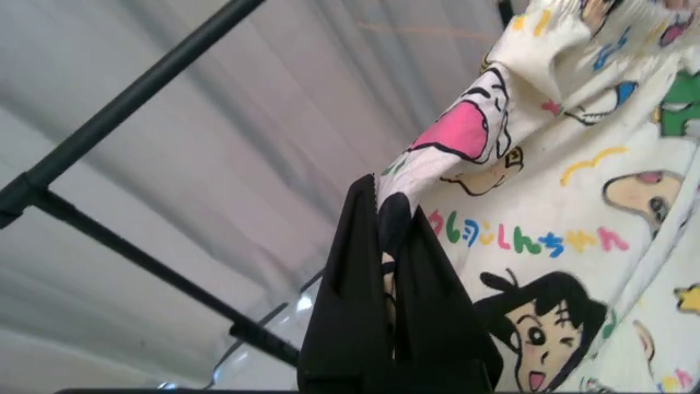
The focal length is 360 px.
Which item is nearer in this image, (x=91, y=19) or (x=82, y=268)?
(x=91, y=19)

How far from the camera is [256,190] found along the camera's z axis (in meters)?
1.113

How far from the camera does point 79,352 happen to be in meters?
1.038

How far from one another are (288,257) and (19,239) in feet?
2.426

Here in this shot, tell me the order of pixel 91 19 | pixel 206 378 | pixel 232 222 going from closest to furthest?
pixel 91 19
pixel 232 222
pixel 206 378

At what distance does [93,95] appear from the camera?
0.793m

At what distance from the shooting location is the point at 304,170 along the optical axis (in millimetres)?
1166

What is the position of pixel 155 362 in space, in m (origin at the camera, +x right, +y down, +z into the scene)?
(-0.653, 0.552, 1.213)

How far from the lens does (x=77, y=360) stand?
1041mm

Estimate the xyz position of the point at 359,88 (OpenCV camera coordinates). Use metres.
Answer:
(0.037, -0.348, 1.102)

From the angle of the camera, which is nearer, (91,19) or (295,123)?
(91,19)

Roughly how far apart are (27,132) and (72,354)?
2.142ft

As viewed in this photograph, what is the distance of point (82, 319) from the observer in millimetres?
1020

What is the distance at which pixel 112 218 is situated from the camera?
3.059 feet

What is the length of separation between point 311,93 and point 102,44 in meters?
0.510

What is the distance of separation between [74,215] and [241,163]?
2.092ft

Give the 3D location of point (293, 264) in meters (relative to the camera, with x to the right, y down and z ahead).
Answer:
(-0.199, 0.236, 1.332)

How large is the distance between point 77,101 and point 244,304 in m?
0.832

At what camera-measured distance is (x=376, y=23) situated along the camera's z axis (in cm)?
100.5

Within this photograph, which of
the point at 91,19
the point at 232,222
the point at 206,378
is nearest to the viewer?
the point at 91,19

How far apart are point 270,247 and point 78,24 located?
0.793m

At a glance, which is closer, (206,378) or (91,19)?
(91,19)

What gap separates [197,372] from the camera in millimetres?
1342
